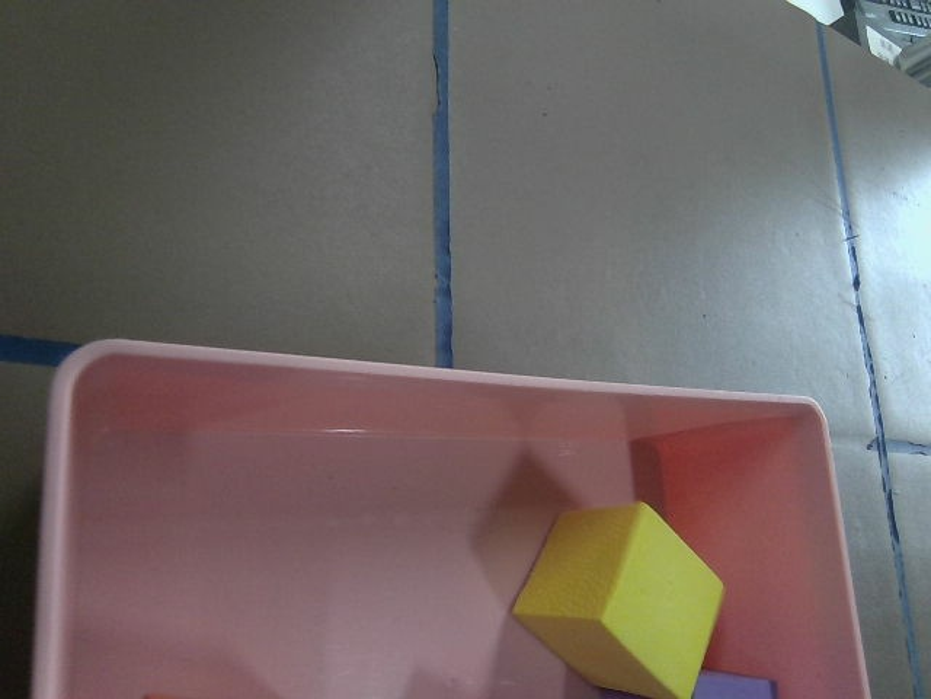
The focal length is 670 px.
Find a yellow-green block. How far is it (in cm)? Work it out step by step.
Pixel: (621, 600)
Endpoints: (541, 555), (709, 639)
Apparent size = sqrt((709 - 541)^2 + (639 - 555)^2) = 188 px
Real size: about 8.7 cm
Distance = focal length * real size / apparent size = 670 * 8.7 / 188 = 31.0 cm
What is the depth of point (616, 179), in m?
0.437
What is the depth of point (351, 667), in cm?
30.0
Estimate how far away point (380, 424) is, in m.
0.311
